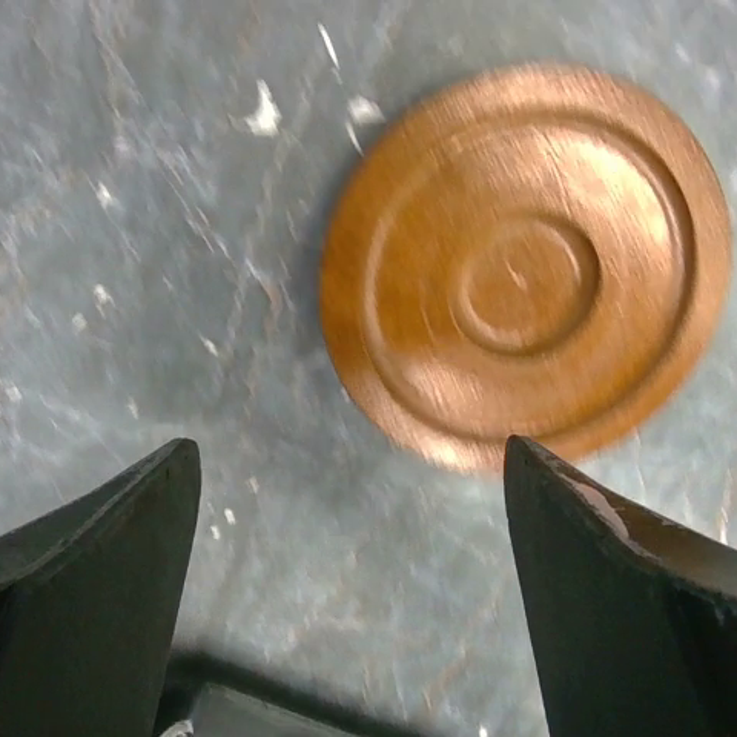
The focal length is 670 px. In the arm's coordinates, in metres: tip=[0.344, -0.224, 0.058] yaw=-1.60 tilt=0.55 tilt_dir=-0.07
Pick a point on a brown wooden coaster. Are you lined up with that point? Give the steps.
Brown wooden coaster: at (525, 269)
Where the gripper would land: (346, 394)
Gap right in the picture ≈ 0.048 m
Gap up in the picture ≈ 0.033 m
Picture right, in the arm's axes = (cos(yaw), sin(yaw)) = (cos(-1.60), sin(-1.60)) = (-0.029, -1.000)
Picture up, in the arm's axes = (-sin(yaw), cos(yaw)) = (1.000, -0.029)
Move = gap right × picture right + gap up × picture up = 0.048 × (-0.029, -1.000) + 0.033 × (1.000, -0.029) = (0.032, -0.049) m
New position = tip + move = (0.344, -0.224) + (0.032, -0.049) = (0.376, -0.273) m
Length of the move = √(0.032² + (-0.049)²) = 0.059 m
Lined up (within 0.02 m)? 0.059 ≥ 0.02, so no
